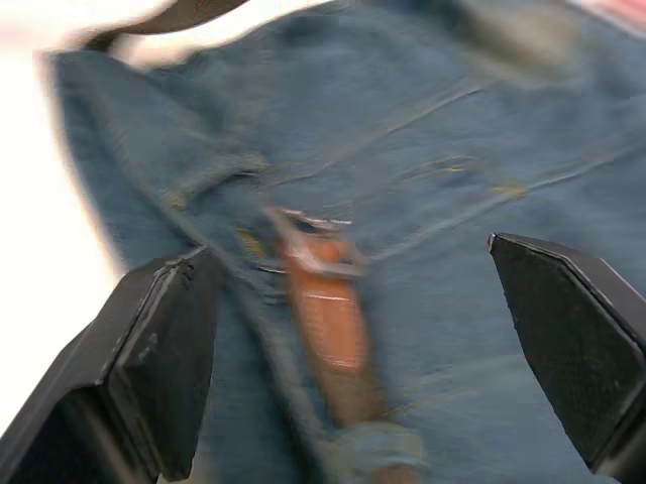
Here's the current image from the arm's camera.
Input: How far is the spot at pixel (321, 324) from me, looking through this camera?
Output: roughly 15.9 centimetres
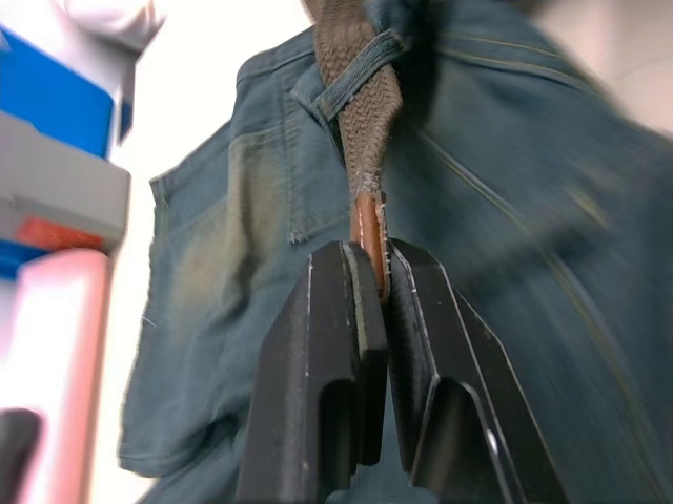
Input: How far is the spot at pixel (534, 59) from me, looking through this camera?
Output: roughly 17.1 centimetres
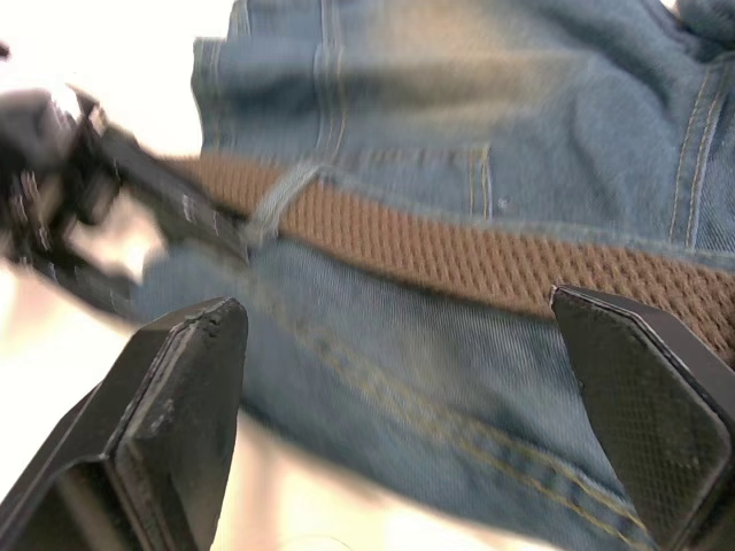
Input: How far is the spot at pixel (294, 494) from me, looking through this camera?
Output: roughly 15.1 centimetres
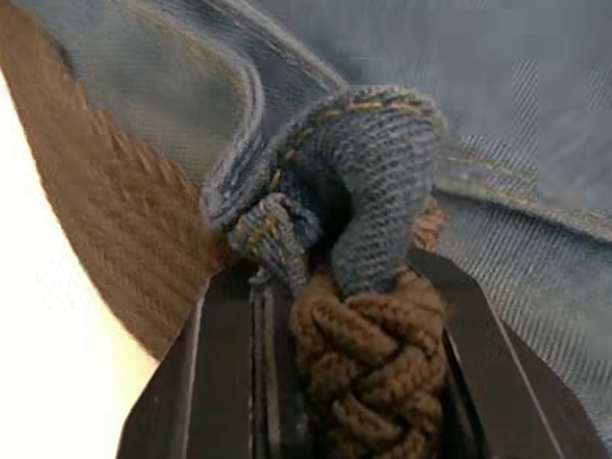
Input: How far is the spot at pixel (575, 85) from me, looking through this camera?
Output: roughly 13.0 centimetres
